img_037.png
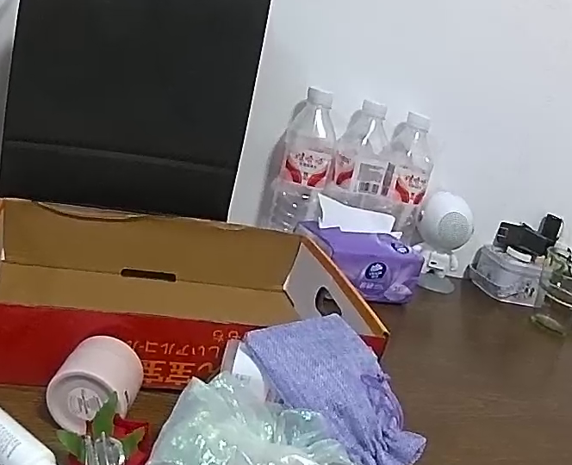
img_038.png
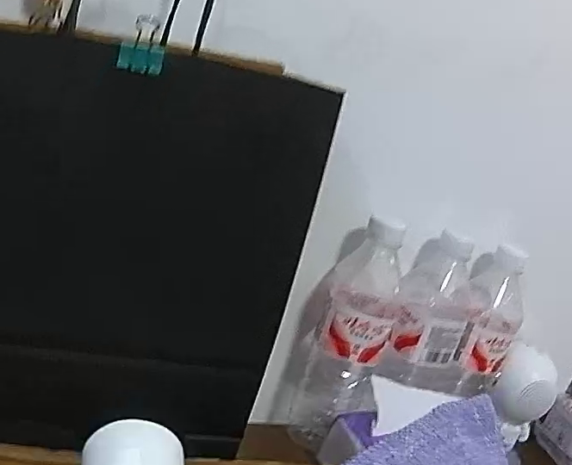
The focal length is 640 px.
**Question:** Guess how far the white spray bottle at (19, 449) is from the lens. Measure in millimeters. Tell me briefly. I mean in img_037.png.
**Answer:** Looks like 340 mm.

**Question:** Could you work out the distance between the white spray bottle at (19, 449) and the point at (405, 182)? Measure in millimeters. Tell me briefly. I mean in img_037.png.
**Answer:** About 642 mm, straight-line.

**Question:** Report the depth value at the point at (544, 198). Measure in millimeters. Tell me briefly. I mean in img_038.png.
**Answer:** Somewhere near 632 mm.

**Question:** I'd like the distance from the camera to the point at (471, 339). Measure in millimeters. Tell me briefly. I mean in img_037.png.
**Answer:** Around 766 mm.

